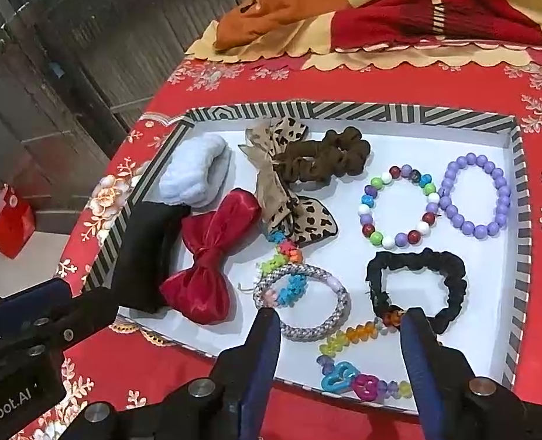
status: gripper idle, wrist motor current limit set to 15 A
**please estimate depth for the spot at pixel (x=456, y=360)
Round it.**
about 8 centimeters

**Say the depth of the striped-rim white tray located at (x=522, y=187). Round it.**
about 20 centimeters

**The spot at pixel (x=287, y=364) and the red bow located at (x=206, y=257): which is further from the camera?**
the red bow located at (x=206, y=257)

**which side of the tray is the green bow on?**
The bow is red, on the left side

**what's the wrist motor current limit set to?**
The wrist motor current limit is set to 15 A.

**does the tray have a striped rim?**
Yes, it does

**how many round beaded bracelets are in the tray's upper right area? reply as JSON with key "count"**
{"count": 2}

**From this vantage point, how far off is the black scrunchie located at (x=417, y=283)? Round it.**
about 22 centimeters

